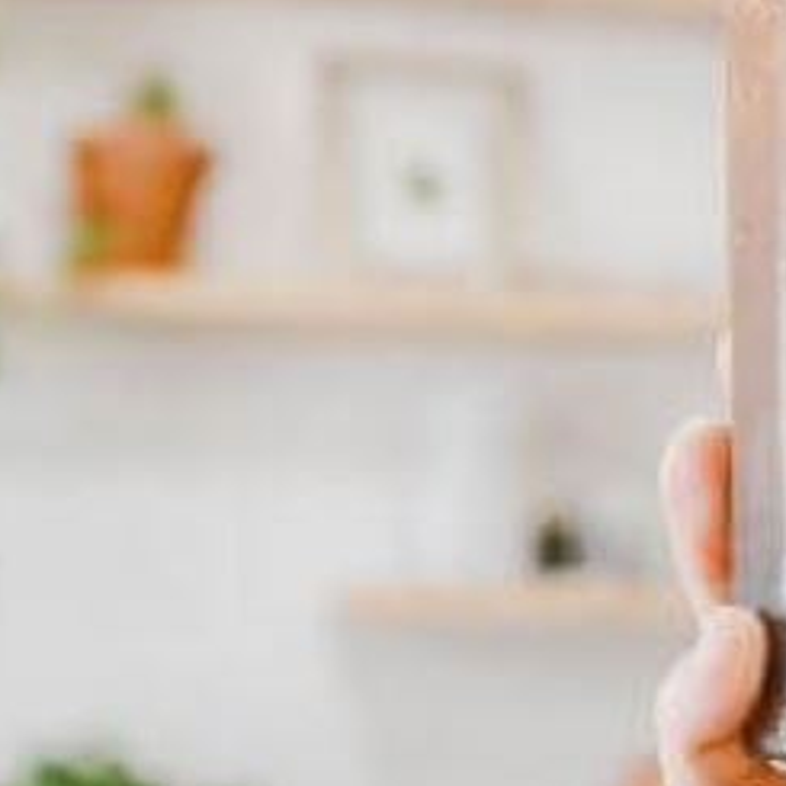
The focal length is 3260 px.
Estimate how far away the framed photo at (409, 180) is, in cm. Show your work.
Edges: (422, 55), (420, 278)
Physical size ≈ 29.7 cm
Size in pixels = √((422 - 420)² + (278 - 55)²) = 223 px
Depth = focal length · physical size / size in pixels = 3260 · 29.7 / 223 = 434.2 cm
